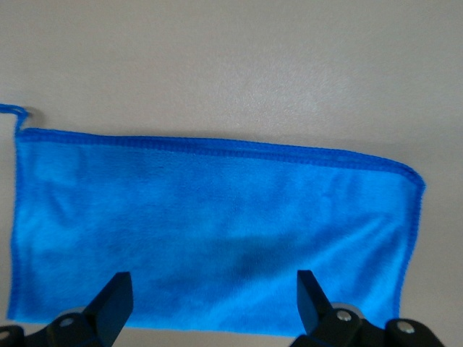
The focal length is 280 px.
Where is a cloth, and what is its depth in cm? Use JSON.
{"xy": [213, 222], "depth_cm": 20.6}
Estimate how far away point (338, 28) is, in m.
0.187
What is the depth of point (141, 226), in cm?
20.5
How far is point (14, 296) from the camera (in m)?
0.207
